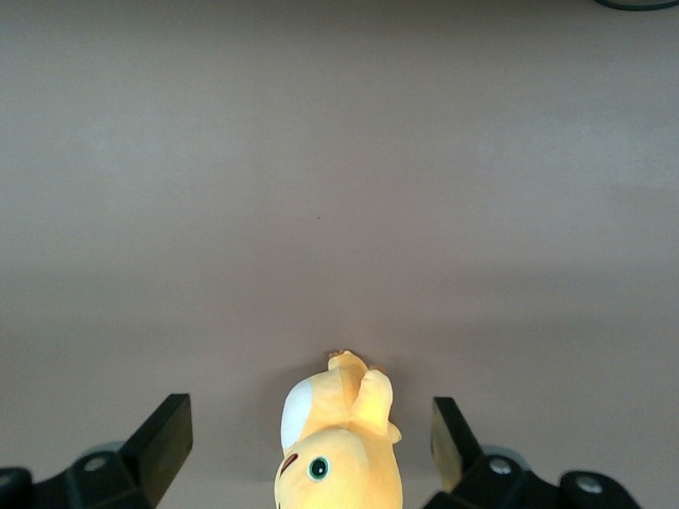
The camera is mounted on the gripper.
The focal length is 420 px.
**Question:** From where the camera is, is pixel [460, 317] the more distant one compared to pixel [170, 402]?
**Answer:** yes

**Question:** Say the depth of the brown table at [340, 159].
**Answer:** Estimated at 0.533 metres.

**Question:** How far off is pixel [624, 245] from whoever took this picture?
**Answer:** Roughly 0.546 metres from the viewpoint.

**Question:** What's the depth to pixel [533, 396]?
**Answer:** 0.568 metres or so.

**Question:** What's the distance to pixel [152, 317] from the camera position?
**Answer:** 0.563 metres or so.

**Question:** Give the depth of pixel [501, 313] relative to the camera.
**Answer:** Roughly 0.553 metres from the viewpoint.

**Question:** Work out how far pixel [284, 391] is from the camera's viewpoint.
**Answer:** I'd estimate 0.569 metres.

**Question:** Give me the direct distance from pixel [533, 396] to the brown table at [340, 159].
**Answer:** Close to 0.406 metres.

